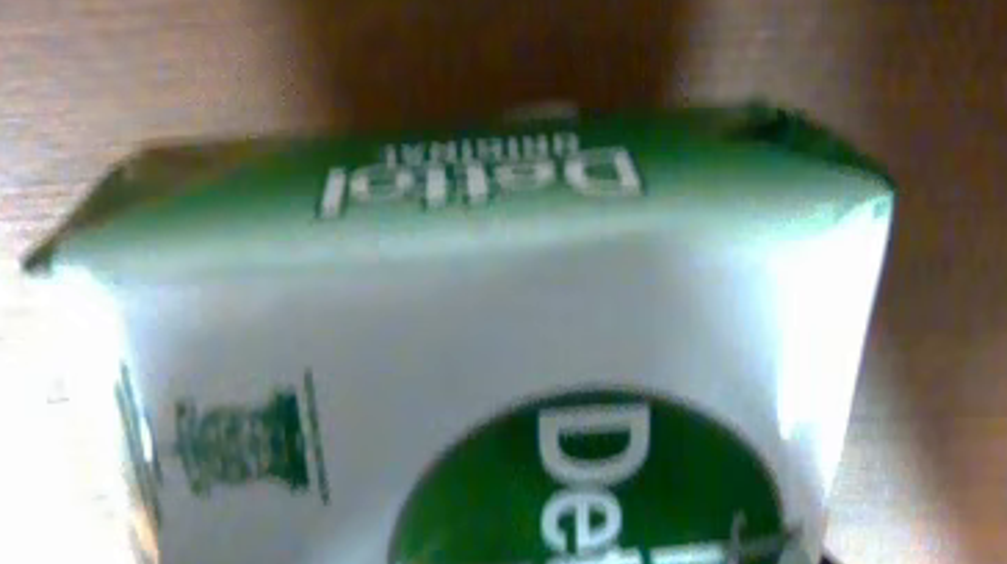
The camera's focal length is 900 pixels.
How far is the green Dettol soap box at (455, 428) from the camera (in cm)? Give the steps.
Real size ~ 4.9 cm
Edge pixels: (123, 428), (845, 428)
Apparent size = 845 - 123 = 722 px
Depth = focal length * real size / apparent size = 900 * 4.9 / 722 = 6.1 cm
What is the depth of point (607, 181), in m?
0.058
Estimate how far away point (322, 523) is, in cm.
6.0
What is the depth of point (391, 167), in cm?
6.4
